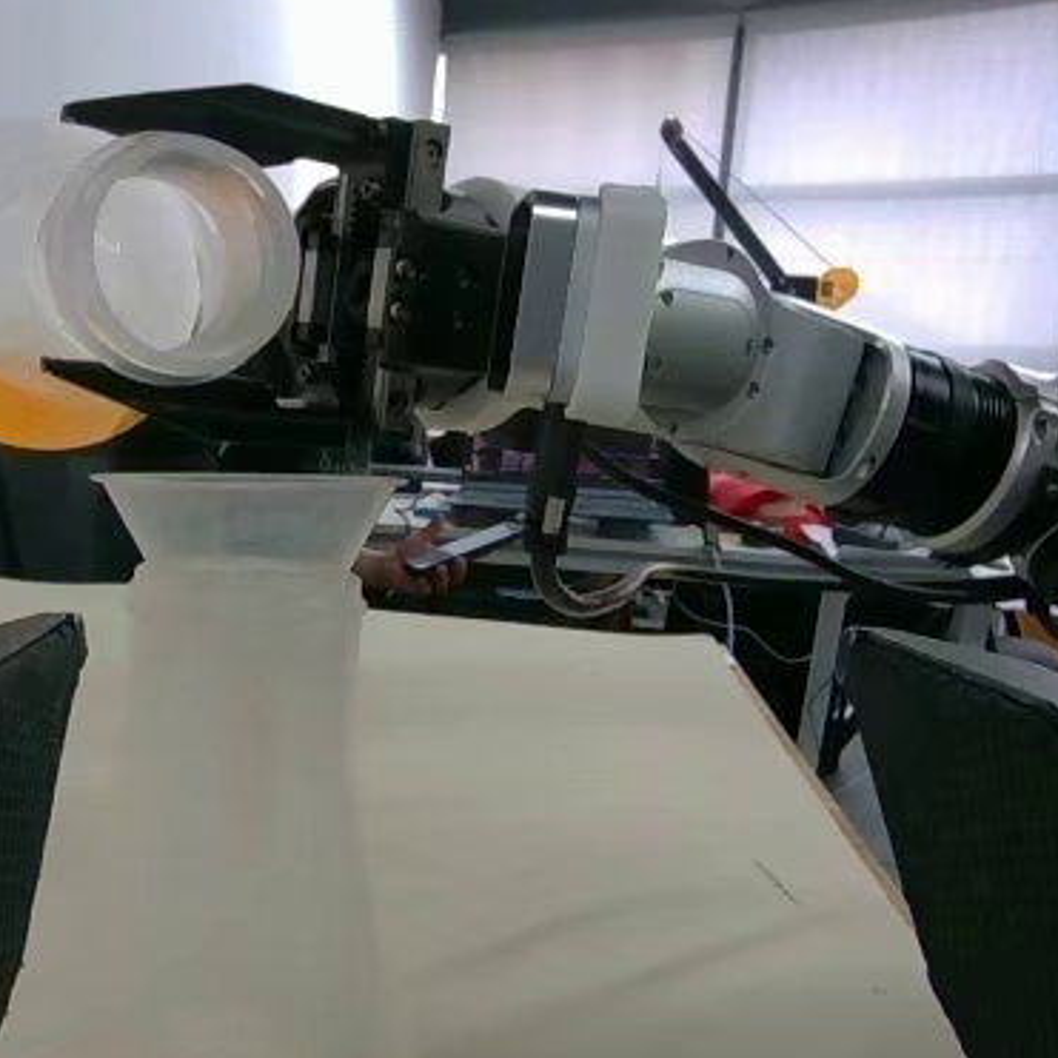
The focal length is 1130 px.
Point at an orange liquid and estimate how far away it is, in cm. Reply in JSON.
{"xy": [7, 400], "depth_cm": 27.3}
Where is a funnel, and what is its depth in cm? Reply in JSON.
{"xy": [312, 520], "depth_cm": 19.9}
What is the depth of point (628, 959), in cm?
35.1
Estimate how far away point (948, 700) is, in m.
0.08
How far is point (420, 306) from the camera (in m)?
0.26
